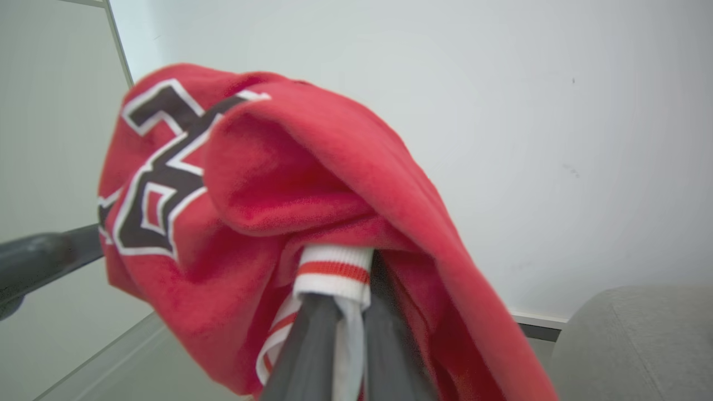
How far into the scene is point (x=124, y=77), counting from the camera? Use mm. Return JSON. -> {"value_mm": 639}
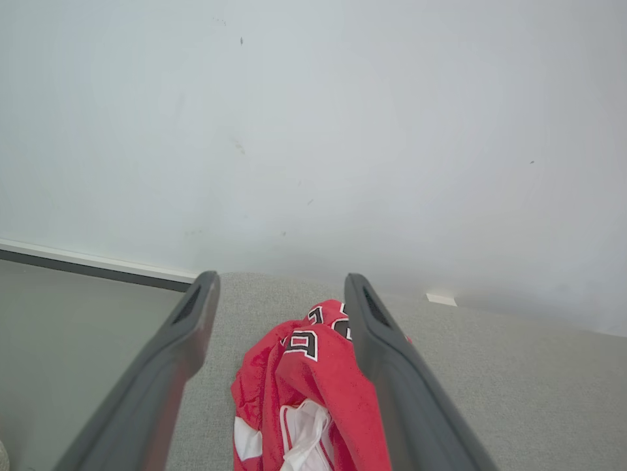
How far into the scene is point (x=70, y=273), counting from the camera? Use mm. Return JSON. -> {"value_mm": 756}
